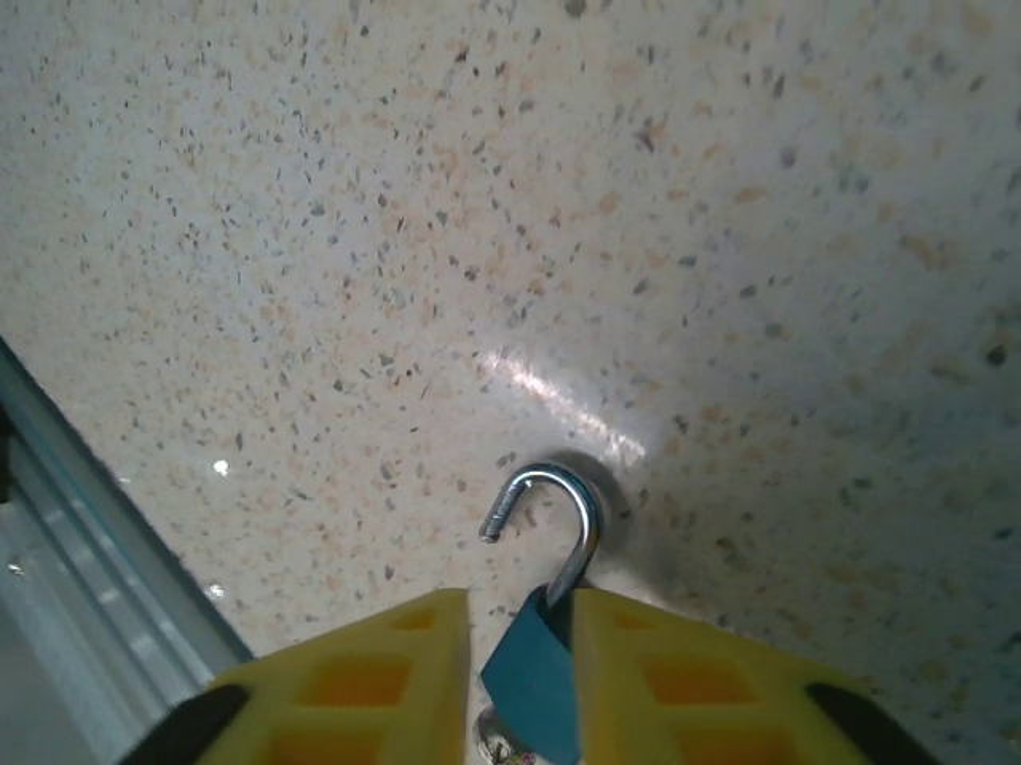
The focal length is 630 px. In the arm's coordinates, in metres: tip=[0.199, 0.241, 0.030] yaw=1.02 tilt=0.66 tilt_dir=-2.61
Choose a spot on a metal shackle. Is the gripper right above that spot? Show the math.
Metal shackle: pixel (584, 507)
Going straight down, the gripper lands at: (583, 572)
Offset right in the picture ≈ 0.001 m
Offset up in the picture ≈ 0.012 m
Picture right, in the arm's axes = (cos(yaw), sin(yaw)) = (cos(1.02), sin(1.02)) = (0.523, 0.852)
Picture up, in the arm's axes = (-sin(yaw), cos(yaw)) = (-0.852, 0.523)
Move = offset right * picture right + offset up * picture up = 0.001 * (0.523, 0.852) + 0.012 * (-0.852, 0.523) = (-0.010, 0.007) m
Goal = tip + move = (0.199, 0.241) + (-0.010, 0.007) = (0.189, 0.248) m
Length of the move = sqrt((-0.010)^2 + 0.007^2) = 0.012 m
Lined up (within 0.02 m)? 0.012 < 0.02, so yes
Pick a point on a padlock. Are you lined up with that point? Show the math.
Padlock: pixel (536, 689)
Going straight down, the gripper lands at: (583, 572)
Offset right in the picture ≈ -0.003 m
Offset up in the picture ≈ -0.018 m
Picture right, in the arm's axes = (cos(yaw), sin(yaw)) = (cos(1.02), sin(1.02)) = (0.523, 0.852)
Picture up, in the arm's axes = (-sin(yaw), cos(yaw)) = (-0.852, 0.523)
Move = offset right * picture right + offset up * picture up = -0.003 * (0.523, 0.852) + (-0.018) * (-0.852, 0.523) = (0.014, -0.012) m
Goal = tip + move = (0.199, 0.241) + (0.014, -0.012) = (0.213, 0.229) m
Length of the move = sqrt(0.014^2 + (-0.012)^2) = 0.018 m
Lined up (within 0.02 m)? 0.018 < 0.02, so yes
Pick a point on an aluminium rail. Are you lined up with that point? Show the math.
Aluminium rail: pixel (96, 558)
Going straight down, the gripper lands at: (583, 572)
Offset right in the picture ≈ -0.225 m
Offset up in the picture ≈ -0.057 m (measured in the arm's xy plane; from this camera angle, the point appears above the landing spot)
Picture right, in the arm's axes = (cos(yaw), sin(yaw)) = (cos(1.02), sin(1.02)) = (0.523, 0.852)
Picture up, in the arm's axes = (-sin(yaw), cos(yaw)) = (-0.852, 0.523)
Move = offset right * picture right + offset up * picture up = -0.225 * (0.523, 0.852) + (-0.057) * (-0.852, 0.523) = (-0.069, -0.222) m
Goal = tip + move = (0.199, 0.241) + (-0.069, -0.222) = (0.130, 0.019) m
Length of the move = sqrt((-0.069)^2 + (-0.222)^2) = 0.232 m
Lined up (within 0.02 m)? 0.232 >= 0.02, so no
